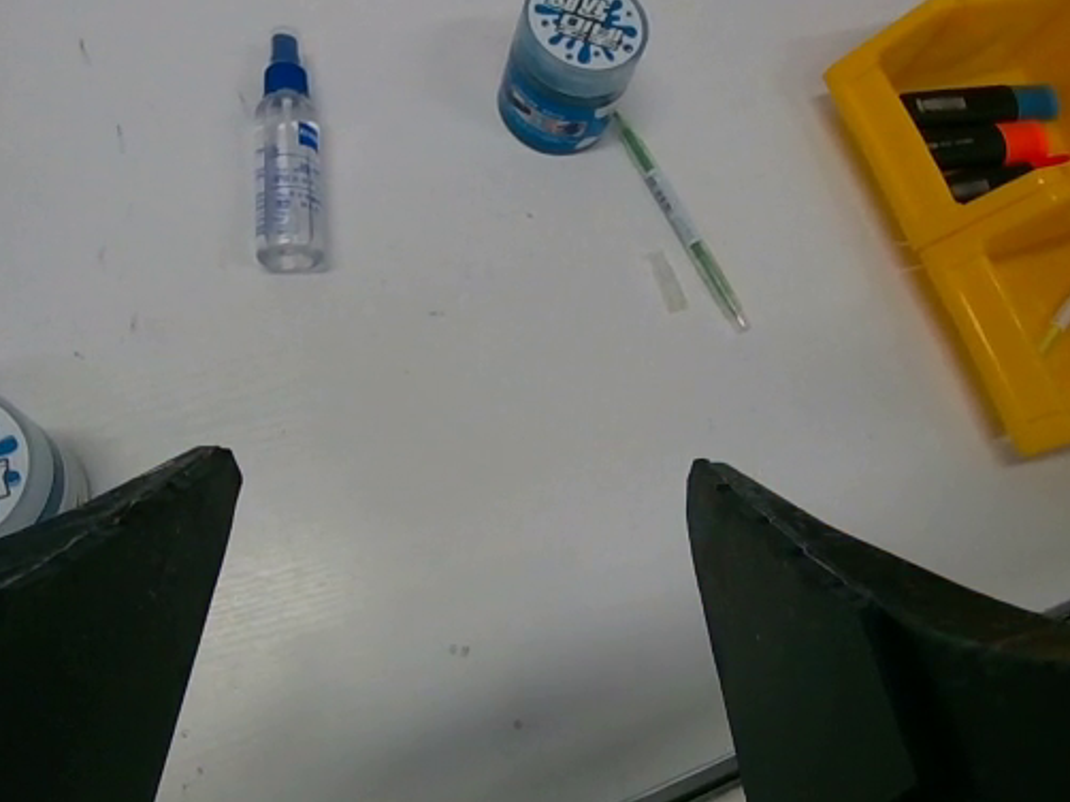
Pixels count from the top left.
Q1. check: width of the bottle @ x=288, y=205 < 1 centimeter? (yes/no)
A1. no

